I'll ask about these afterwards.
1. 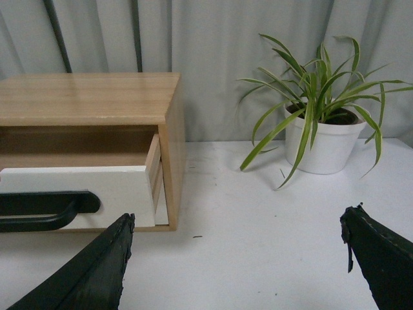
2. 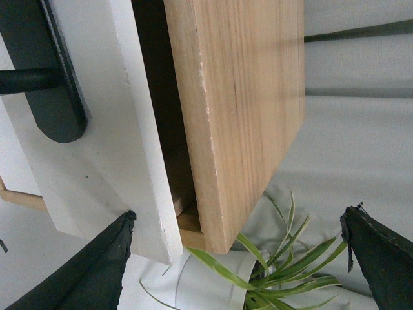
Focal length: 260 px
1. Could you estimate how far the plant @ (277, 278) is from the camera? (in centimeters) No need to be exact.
Around 46 cm.
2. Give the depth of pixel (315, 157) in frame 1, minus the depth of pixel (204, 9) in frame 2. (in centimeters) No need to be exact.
46 cm.
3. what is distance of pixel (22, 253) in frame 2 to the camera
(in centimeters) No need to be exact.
Around 23 cm.
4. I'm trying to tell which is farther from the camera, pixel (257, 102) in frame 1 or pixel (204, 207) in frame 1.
Pixel (257, 102) in frame 1.
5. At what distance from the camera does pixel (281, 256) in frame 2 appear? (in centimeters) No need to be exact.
Around 46 cm.
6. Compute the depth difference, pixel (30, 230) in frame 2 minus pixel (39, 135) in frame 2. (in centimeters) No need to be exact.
Around 12 cm.
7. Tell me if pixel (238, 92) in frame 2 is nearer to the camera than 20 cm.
Yes.
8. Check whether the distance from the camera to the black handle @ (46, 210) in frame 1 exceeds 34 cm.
No.
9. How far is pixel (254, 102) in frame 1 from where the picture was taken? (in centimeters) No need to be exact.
Around 64 cm.
